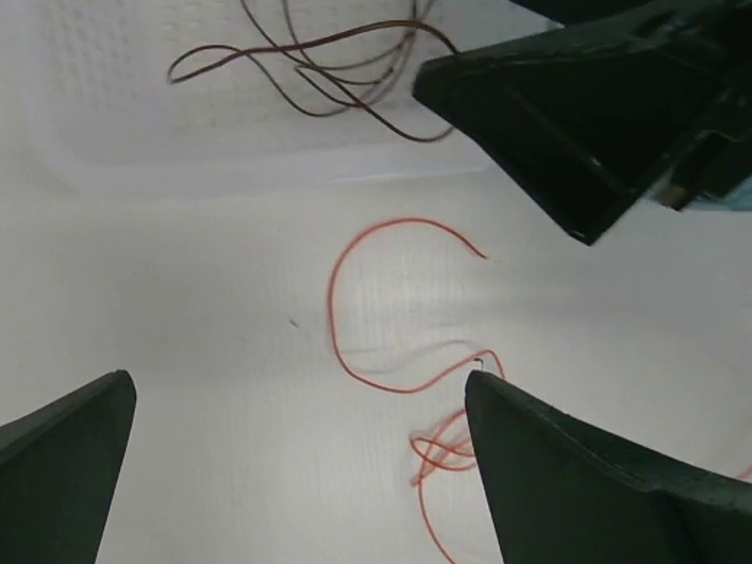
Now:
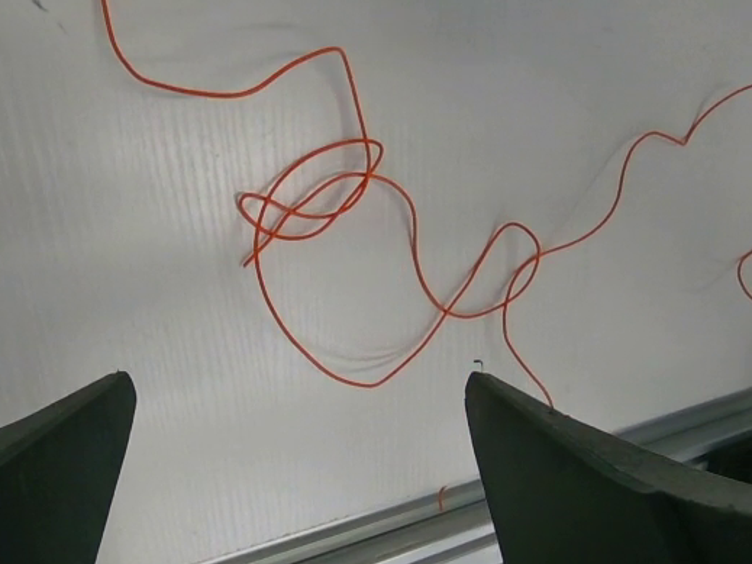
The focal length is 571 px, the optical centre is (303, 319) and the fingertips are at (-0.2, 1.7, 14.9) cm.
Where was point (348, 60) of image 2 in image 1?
[499, 359]
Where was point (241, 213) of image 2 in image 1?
[413, 449]
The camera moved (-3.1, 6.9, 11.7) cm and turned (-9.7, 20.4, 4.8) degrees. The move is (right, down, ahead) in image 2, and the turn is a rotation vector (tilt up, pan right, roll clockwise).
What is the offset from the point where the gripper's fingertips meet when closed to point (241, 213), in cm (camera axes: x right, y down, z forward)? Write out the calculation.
Match in image 1: (413, 449)
Lens distortion: small
Without the rotation = (413, 449) rotated by (9.7, -20.4, -4.8) degrees = (213, 348)
Shift in y = 348 - 213 = 135 px
Pixels from centre = 348 - 319 = 29 px
Depth = (focal length * move down - pixels from centre * move ahead) / shift = (571 * 6.9 - 29 * 11.7) / 135 = (3939.9 - 339.3) / 135 = 3600.6 / 135 = 26.7 cm
Right of the camera = (x - centre x) * depth / focal length = (241 - 303) * 26.7 / 571 = -2.9 cm
Down from the camera = (y - centre y) * depth / focal length = (213 - 319) * 26.7 / 571 = -5.0 cm
From the fingertips = (right, down, depth) - fingertips = (-2.9, -5.0, 26.7) - (-0.2, 1.7, 14.9) = (-2.7, -6.7, 11.8) cm
Between the fingers? no
